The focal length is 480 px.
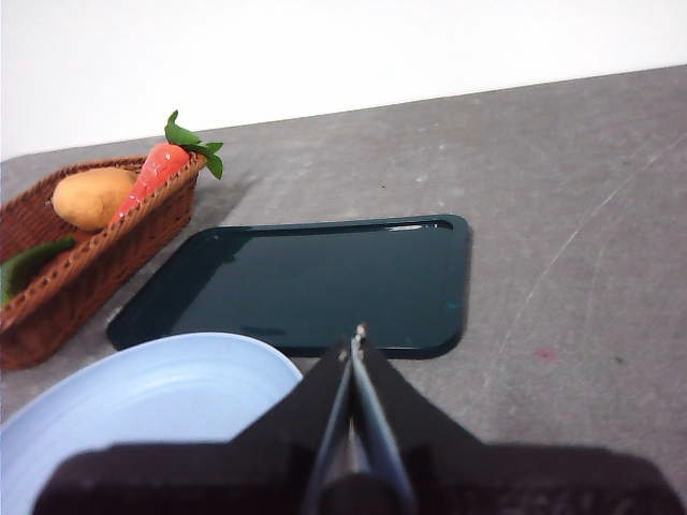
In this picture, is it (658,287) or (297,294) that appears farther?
(297,294)

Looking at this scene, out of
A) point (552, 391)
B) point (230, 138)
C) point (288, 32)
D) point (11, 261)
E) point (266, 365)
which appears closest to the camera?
point (552, 391)

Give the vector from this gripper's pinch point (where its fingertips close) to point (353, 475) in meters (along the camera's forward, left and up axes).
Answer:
(-0.050, 0.000, -0.012)

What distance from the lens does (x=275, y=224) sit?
1.567 ft

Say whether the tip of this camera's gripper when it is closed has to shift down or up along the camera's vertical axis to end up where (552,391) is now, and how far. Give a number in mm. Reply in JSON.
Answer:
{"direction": "down", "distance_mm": 45}

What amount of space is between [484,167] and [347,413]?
1.365 feet

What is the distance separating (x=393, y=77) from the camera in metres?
0.69

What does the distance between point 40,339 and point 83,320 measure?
4.4cm

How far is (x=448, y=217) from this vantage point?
407 mm

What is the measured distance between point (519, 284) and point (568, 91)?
0.40 metres

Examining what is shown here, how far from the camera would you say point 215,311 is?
0.37 m

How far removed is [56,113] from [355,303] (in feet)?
2.43

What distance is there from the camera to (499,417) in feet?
0.81

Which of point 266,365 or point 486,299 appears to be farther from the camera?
point 486,299

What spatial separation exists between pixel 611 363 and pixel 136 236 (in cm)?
37.0

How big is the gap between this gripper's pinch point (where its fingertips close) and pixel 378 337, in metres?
0.18

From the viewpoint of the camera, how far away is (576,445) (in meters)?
0.23

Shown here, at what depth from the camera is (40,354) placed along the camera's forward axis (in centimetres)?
35.4

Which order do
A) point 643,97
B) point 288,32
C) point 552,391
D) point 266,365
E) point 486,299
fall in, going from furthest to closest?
point 288,32, point 643,97, point 486,299, point 266,365, point 552,391

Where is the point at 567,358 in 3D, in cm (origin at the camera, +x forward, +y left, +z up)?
(27.0, -11.9, -5.7)

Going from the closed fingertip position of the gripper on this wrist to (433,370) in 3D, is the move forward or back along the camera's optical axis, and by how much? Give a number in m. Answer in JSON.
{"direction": "forward", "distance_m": 0.148}

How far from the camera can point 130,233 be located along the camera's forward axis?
41.0 cm

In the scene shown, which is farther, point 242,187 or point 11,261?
point 242,187

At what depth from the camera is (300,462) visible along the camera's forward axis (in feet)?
0.21

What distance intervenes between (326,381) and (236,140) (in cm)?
68.4

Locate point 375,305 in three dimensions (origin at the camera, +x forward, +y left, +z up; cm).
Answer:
(33.5, -1.6, -3.4)

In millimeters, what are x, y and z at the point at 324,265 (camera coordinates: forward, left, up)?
(389, 22, -8)
